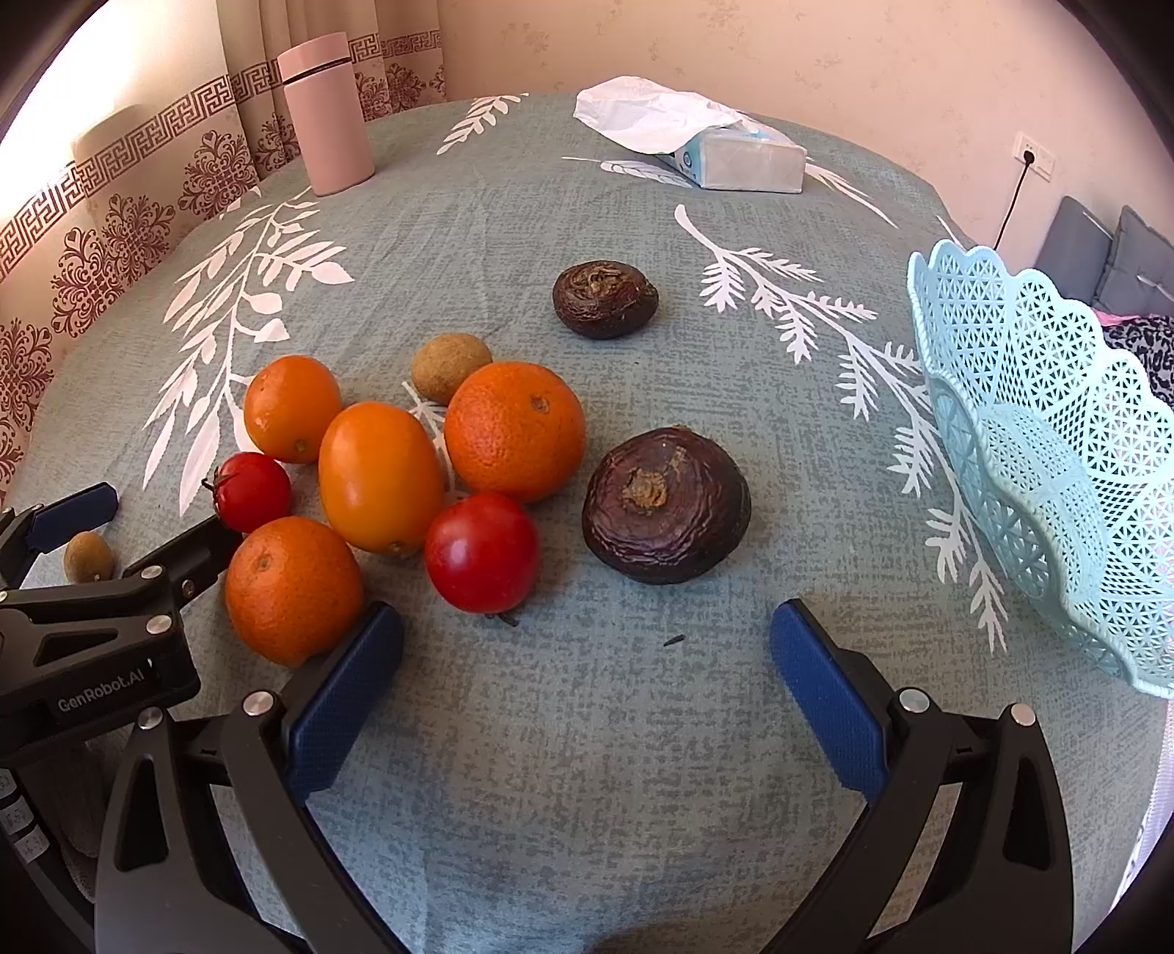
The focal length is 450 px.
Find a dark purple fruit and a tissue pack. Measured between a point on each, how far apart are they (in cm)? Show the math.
Dark purple fruit: pixel (666, 505), depth ≈ 10.3 cm
Tissue pack: pixel (734, 158), depth ≈ 23.7 cm
Gap in the image plane ≈ 24.0 cm
Depth gap = 23.7 - 10.3 = 13.4 cm
Distance = sqrt(gap in the image plane^2 + depth gap^2) = sqrt(24.0^2 + 13.4^2) = 27.5 cm
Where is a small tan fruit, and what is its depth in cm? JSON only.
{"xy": [450, 368], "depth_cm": 13.6}
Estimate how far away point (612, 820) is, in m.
0.080
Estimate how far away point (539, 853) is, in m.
0.075
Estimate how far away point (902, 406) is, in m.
0.151
